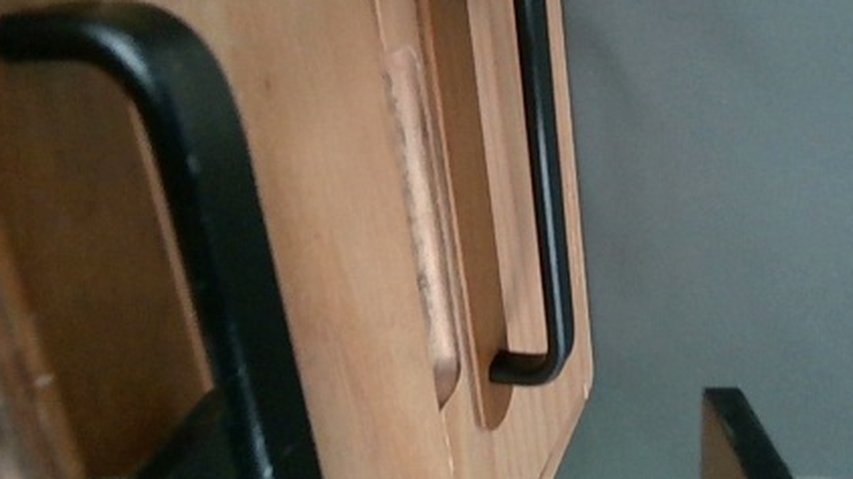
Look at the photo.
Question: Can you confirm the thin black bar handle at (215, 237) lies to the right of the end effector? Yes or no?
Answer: No.

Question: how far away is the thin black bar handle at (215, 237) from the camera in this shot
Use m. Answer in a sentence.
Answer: From the viewpoint of this photo, the thin black bar handle at (215, 237) is 0.110 m away.

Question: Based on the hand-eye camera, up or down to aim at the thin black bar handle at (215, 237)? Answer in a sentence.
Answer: To line up on the thin black bar handle at (215, 237), the camera view shows the gripper should go up.

